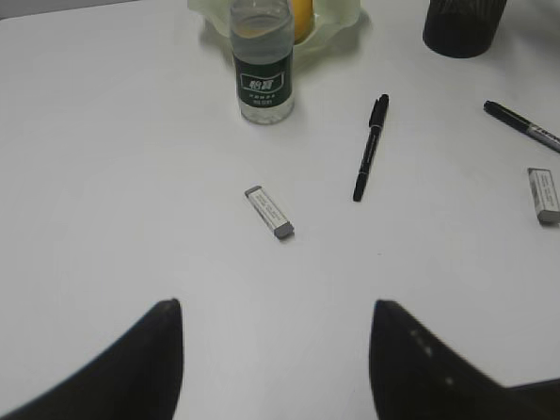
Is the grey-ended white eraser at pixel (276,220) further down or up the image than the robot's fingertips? up
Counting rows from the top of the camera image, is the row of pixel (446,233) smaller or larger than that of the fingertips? smaller
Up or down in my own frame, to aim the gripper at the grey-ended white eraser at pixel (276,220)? down
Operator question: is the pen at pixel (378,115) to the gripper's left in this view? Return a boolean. false
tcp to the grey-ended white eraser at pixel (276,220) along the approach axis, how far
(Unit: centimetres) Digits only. 26.8
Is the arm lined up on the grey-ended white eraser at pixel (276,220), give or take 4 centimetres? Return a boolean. false
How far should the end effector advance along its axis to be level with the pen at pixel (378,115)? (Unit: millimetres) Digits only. 373
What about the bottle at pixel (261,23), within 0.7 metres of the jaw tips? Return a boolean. true
